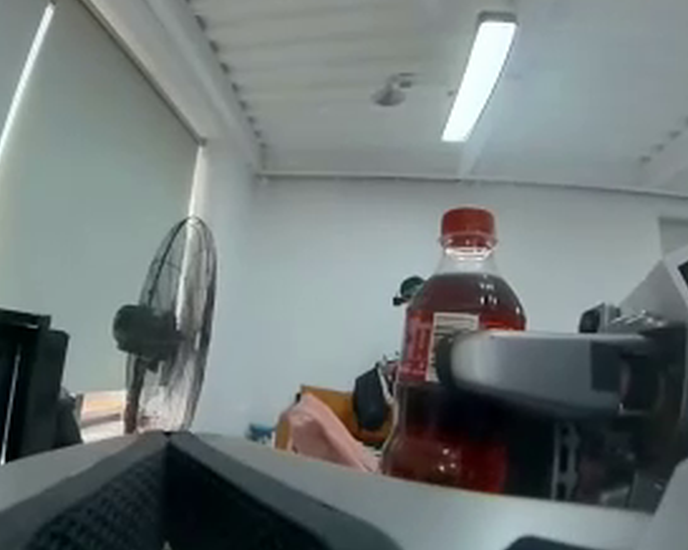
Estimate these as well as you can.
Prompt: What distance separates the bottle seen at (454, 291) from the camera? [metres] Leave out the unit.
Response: 0.20

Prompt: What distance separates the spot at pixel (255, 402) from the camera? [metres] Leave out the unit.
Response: 3.61

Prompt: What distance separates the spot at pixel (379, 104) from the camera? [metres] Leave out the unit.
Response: 2.42

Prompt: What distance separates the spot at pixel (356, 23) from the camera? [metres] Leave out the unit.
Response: 2.18

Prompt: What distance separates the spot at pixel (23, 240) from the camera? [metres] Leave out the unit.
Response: 1.14

